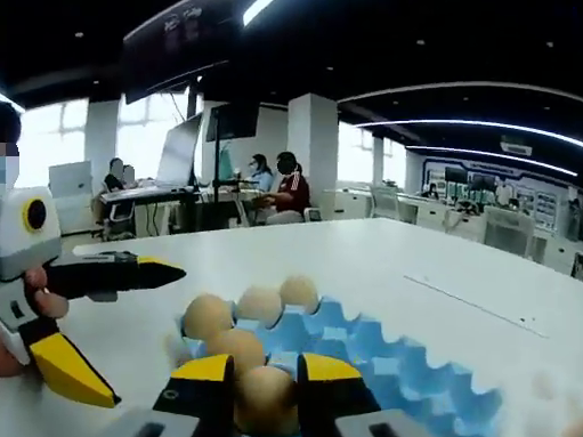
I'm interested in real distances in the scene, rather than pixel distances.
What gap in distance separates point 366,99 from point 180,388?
5.079 m

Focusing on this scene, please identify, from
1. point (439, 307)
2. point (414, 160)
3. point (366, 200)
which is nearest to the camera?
point (439, 307)

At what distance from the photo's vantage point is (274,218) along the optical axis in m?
2.205

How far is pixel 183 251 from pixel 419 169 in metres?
6.735

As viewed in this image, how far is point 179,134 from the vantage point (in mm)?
760

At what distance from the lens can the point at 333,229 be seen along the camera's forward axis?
0.752 m

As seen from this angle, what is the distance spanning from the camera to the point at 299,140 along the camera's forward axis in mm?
4397

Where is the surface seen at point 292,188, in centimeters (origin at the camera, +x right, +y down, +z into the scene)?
(1.4, -29.4, 237.8)

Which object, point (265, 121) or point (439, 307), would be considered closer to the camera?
point (439, 307)

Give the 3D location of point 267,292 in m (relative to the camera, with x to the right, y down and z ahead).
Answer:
(-0.020, 0.065, 0.202)

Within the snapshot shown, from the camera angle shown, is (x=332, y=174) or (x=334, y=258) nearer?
(x=334, y=258)

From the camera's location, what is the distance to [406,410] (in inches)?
3.83

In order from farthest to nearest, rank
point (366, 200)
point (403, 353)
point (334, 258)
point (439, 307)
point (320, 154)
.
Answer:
1. point (320, 154)
2. point (366, 200)
3. point (334, 258)
4. point (439, 307)
5. point (403, 353)

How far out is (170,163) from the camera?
2.532ft

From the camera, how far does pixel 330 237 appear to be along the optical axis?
2.118 feet

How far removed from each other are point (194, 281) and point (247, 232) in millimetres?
334

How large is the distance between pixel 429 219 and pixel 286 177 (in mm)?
1637

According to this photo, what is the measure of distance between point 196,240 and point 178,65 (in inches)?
24.34

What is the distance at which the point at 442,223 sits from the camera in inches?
87.23

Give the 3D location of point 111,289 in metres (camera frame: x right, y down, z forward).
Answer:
(-0.160, 0.060, 0.163)

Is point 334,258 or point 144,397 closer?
point 144,397

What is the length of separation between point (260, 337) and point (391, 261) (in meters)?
0.380

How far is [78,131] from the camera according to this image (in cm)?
284.3
